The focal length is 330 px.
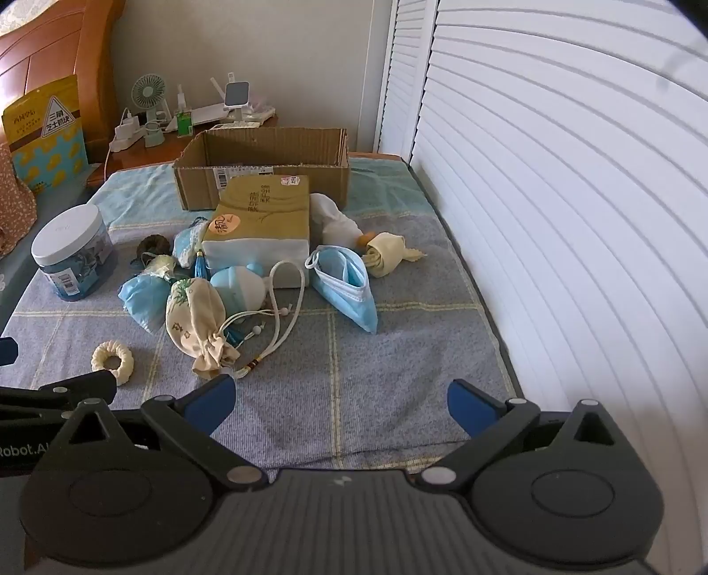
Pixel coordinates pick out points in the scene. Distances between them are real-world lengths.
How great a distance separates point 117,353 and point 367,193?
36.6 cm

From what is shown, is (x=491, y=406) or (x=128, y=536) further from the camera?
(x=491, y=406)

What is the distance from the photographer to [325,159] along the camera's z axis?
484 mm

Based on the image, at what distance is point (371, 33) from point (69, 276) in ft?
3.283

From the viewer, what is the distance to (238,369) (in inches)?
9.69

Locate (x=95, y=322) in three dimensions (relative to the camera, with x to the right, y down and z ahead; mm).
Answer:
(-254, 19, 269)

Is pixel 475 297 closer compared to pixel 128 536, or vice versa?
pixel 128 536

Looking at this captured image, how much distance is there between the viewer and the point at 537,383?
23.9 centimetres

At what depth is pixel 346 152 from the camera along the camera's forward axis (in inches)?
15.47

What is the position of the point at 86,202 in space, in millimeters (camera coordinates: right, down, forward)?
(-673, -267, 640)

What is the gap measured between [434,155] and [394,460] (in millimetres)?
427

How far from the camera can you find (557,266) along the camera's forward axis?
0.707ft

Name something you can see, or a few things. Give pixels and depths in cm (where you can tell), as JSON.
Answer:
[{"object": "printed drawstring pouch", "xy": [195, 319], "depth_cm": 22.6}, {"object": "white-lidded blue jar", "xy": [73, 252], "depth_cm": 25.3}, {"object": "cream scrunchie", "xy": [113, 361], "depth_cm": 23.9}, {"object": "rolled yellow cloth", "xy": [387, 252], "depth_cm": 30.8}, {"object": "open cardboard box", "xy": [266, 166]}, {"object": "tissue pack", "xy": [259, 221], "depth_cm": 28.4}]

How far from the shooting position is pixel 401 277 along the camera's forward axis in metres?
0.328

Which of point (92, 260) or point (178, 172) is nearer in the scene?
point (92, 260)

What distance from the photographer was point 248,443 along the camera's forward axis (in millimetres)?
209

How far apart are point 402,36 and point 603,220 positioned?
802 millimetres

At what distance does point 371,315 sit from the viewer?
265mm
